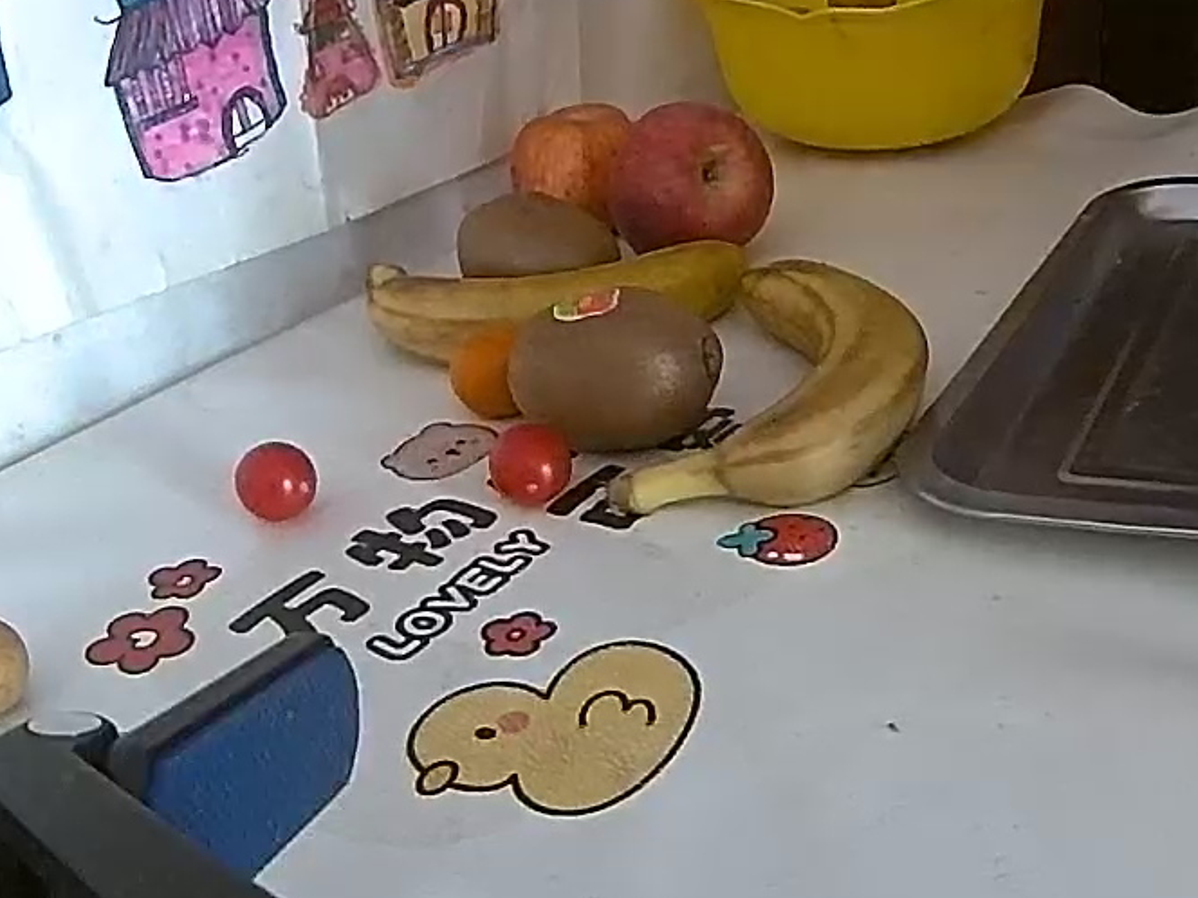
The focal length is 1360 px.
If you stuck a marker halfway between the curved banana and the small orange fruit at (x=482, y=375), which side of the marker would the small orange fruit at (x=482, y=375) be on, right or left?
Left
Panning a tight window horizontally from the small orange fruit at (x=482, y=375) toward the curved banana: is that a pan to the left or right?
Right
